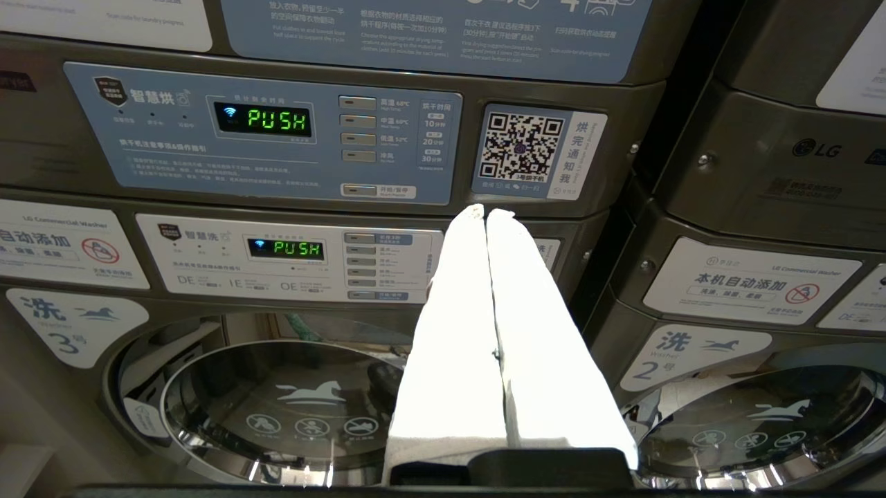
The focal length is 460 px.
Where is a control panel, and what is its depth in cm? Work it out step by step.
Location: (263, 131)
Endpoints: (90, 123), (454, 153)
Span in the image = sqrt((454 - 90)**2 + (153 - 123)**2) = 365 px
Actual span ~ 28.0 cm
Depth = focal length * actual span / span in the image = 460 * 28.0 / 365 = 35.3 cm
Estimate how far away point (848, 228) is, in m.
0.44
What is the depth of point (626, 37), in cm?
32.6
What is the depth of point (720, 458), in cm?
82.2
